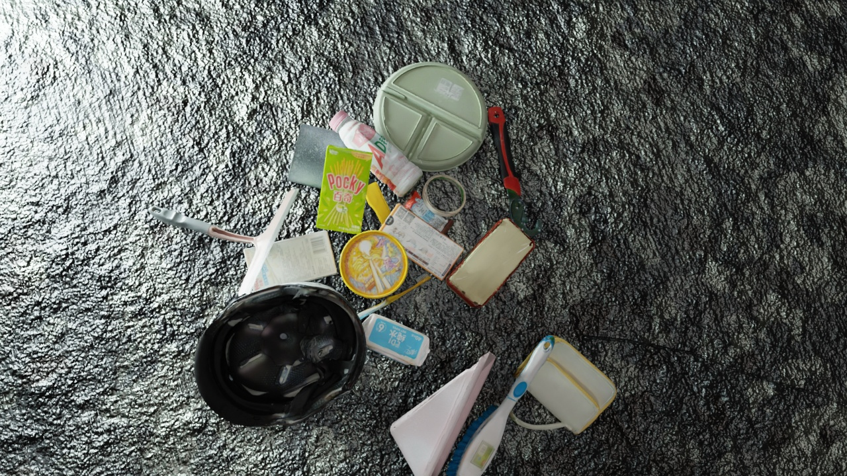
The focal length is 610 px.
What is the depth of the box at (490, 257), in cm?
114.0
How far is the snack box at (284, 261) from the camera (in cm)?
112.9
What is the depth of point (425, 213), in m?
1.155
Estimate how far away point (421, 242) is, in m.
1.130
